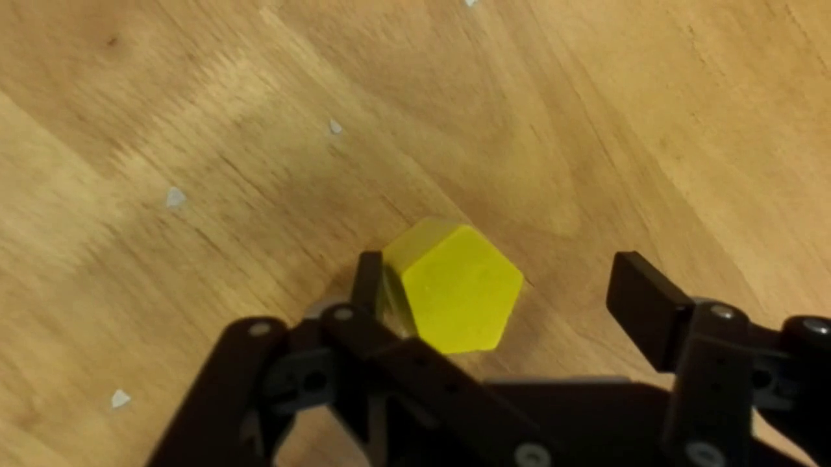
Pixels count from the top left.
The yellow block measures 0.050m across.
